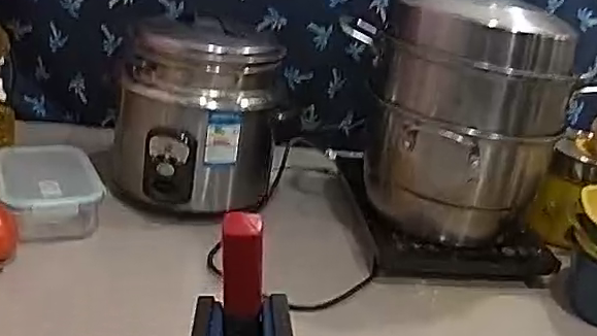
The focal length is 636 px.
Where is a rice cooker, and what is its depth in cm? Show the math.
Position in the image: (198, 128)
Edges: (119, 108), (273, 127)
Size in the image = √((273 - 119)² + (127 - 108)²) = 155 px
True size ≈ 21.9 cm
Distance from the camera = focal length × true size / size in the image = 636 × 21.9 / 155 = 89.9 cm
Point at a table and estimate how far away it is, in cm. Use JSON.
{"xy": [138, 305], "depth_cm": 70.8}
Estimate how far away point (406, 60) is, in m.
0.792
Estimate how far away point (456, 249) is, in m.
0.829
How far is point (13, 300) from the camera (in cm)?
67.7
